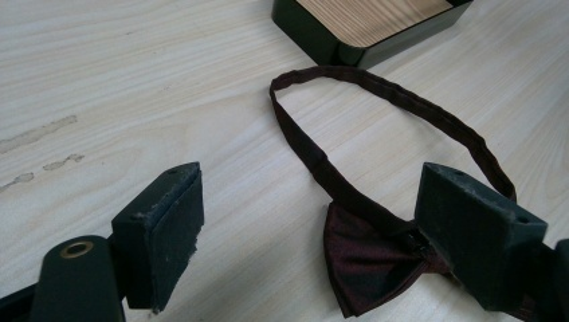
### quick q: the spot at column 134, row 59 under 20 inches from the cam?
Yep

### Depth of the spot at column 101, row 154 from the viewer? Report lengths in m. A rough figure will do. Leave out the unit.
0.16

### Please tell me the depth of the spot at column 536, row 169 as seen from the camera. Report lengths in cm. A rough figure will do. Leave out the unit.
22

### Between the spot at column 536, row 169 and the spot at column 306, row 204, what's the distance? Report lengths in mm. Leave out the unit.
192

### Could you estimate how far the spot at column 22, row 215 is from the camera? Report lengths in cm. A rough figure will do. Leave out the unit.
14

